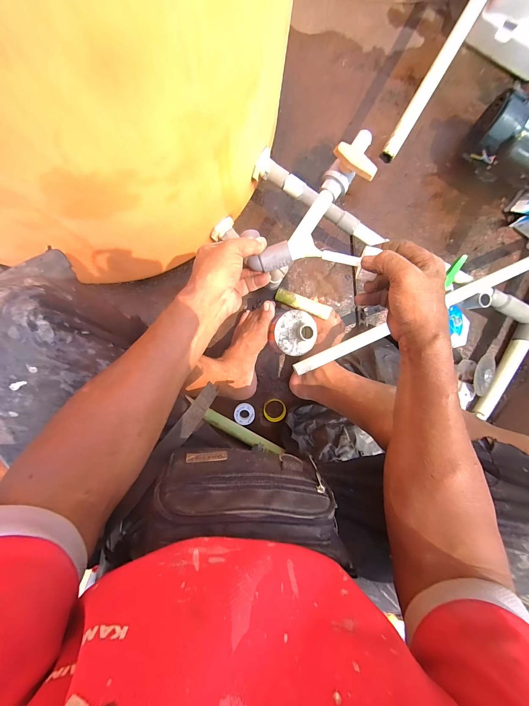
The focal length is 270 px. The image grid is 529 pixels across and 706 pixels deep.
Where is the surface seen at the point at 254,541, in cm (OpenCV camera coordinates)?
(-0.9, 15.5, 21.9)

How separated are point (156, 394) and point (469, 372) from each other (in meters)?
0.68

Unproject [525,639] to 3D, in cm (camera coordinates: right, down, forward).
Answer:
(18.7, 20.4, 19.0)

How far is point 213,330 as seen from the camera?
330mm

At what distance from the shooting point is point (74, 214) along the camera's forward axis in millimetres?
314

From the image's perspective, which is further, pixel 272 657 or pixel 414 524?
pixel 414 524

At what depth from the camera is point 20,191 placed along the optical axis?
0.826ft

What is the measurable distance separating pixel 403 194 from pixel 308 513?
0.75m

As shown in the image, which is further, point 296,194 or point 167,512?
point 296,194

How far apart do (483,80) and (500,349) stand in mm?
670

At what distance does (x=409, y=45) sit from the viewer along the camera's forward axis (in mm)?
634

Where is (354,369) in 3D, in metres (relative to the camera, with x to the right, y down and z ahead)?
(0.205, 0.037, 0.610)

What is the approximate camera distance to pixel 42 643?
0.480 feet

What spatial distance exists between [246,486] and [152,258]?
0.45 meters

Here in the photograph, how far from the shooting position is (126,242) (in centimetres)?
42.4

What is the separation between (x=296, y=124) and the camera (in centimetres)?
64.1

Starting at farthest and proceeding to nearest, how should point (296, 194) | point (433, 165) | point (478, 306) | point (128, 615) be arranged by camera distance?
point (433, 165) → point (478, 306) → point (296, 194) → point (128, 615)

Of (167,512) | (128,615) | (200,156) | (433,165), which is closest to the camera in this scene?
(128,615)

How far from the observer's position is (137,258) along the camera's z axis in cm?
49.1

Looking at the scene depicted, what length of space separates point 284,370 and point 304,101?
648mm

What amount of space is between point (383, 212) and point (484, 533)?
67.7 centimetres

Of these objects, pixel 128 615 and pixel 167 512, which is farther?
pixel 167 512

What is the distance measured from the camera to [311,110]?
2.101ft
